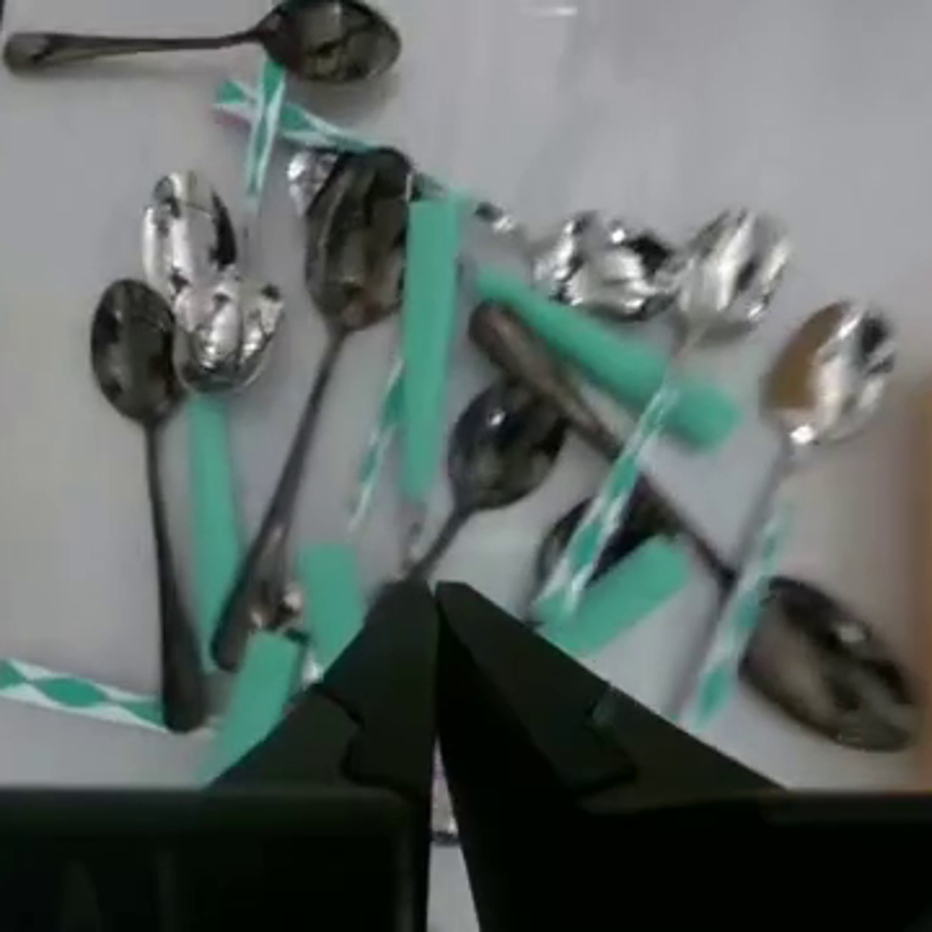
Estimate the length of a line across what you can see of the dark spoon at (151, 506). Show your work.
Actual size ≈ 17.1 cm
Edge pixels: (124, 280), (178, 730)
Size in the image = √((178 - 124)² + (730 - 280)²) = 453 px
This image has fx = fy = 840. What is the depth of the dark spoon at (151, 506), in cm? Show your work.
Distance = focal length · actual size / size in the image = 840 · 17.1 / 453 = 31.7 cm
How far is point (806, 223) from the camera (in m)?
0.325
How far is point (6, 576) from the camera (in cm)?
33.0
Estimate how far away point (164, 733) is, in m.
0.313
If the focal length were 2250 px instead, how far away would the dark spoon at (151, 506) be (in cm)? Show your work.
Distance = focal length · actual size / size in the image = 2250 · 17.1 / 453 = 84.9 cm
